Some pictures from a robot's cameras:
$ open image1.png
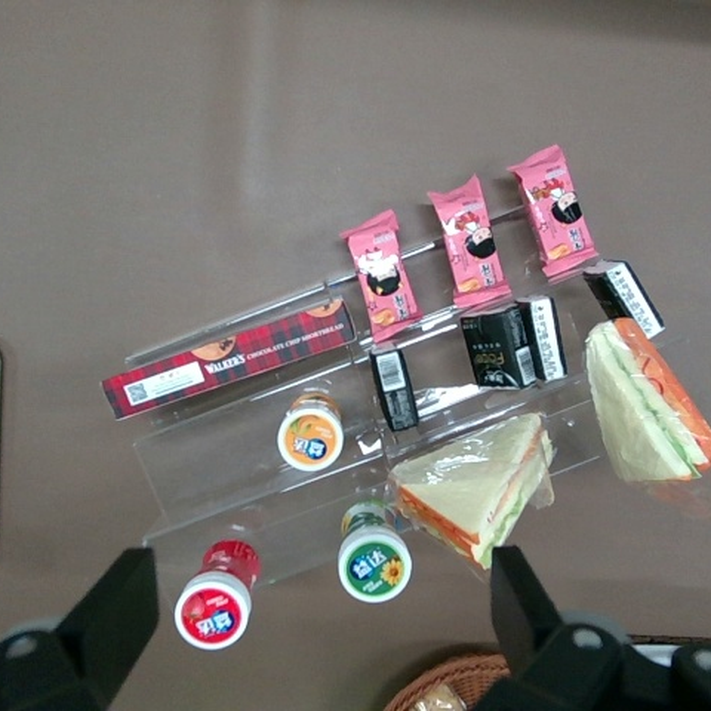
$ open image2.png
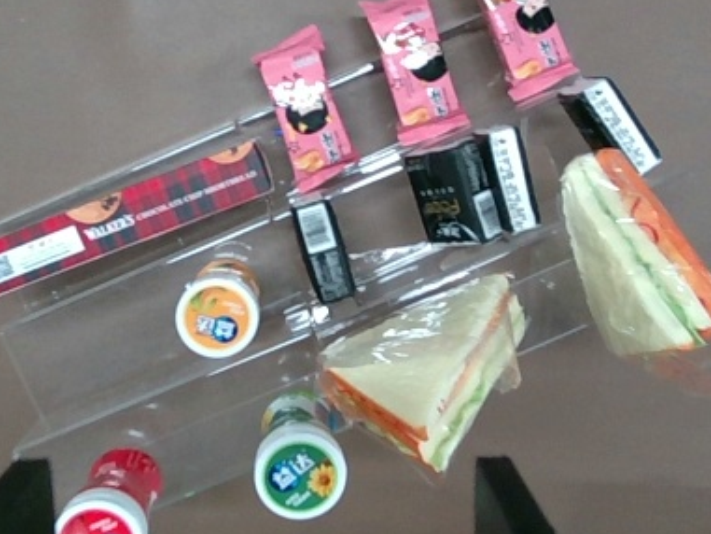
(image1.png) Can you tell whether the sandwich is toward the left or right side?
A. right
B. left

A

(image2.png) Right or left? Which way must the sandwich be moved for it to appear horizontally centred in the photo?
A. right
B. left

B

